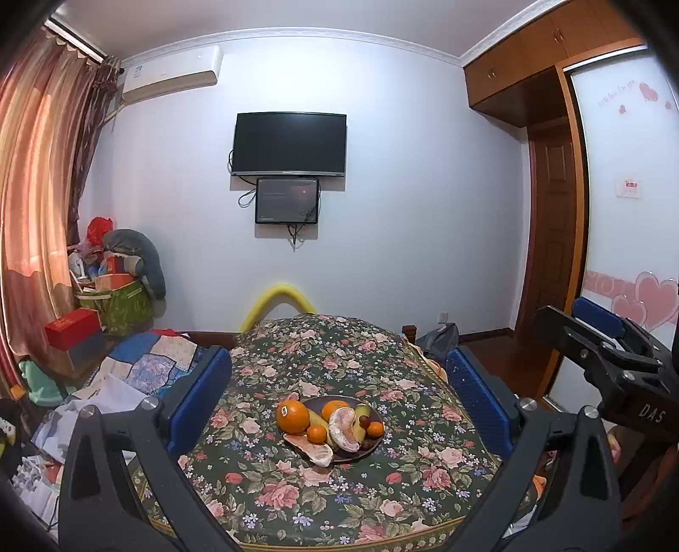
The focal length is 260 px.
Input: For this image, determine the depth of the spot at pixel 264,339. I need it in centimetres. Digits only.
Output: 88.2
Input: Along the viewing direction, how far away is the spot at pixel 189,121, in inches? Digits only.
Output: 54.9
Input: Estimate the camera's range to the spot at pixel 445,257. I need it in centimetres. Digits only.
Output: 190.8
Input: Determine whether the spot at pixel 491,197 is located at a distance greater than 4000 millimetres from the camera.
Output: no
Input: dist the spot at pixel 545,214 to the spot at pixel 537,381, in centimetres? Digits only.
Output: 138.5
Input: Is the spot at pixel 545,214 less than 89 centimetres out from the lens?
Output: no
